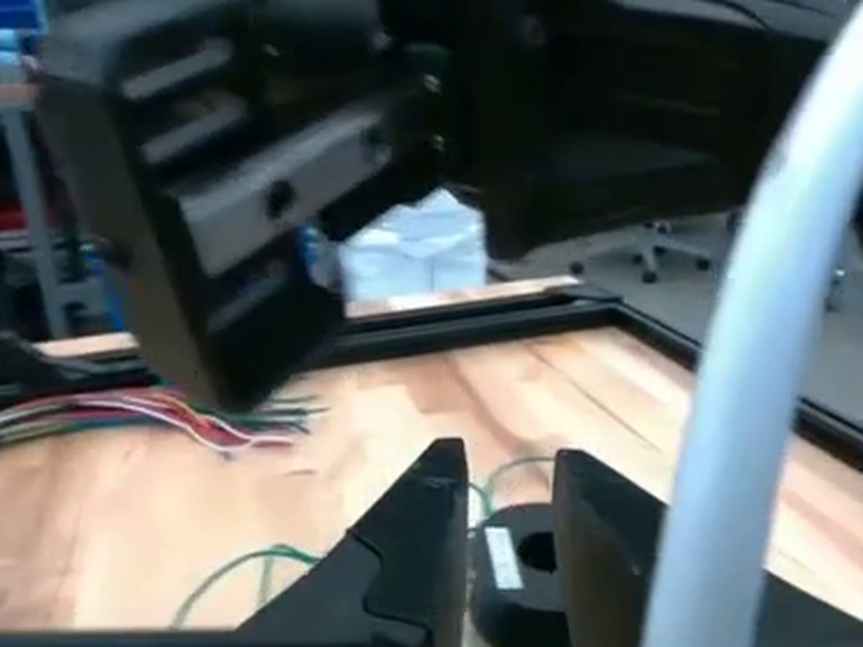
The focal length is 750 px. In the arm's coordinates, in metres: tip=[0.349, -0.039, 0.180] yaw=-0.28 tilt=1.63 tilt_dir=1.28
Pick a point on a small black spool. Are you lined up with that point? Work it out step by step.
Small black spool: pixel (518, 618)
Going straight down, the gripper lands: below the picture
Error right in the picture ~ 0.009 m
Error up in the picture ~ 0.165 m
Picture right, in the arm's axes = (cos(yaw), sin(yaw)) = (cos(-0.28), sin(-0.28)) = (0.961, -0.276)
Picture up, in the arm's axes = (-sin(yaw), cos(yaw)) = (0.276, 0.961)
Move = error right * picture right + error up * picture up = 0.009 * (0.961, -0.276) + 0.165 * (0.276, 0.961) = (0.054, 0.156) m
Goal = tip + move = (0.349, -0.039) + (0.054, 0.156) = (0.403, 0.117) m
Length of the move = sqrt(0.054**2 + 0.156**2) = 0.165 m
Lined up (within 0.02 m)? 0.165 >= 0.02, so no
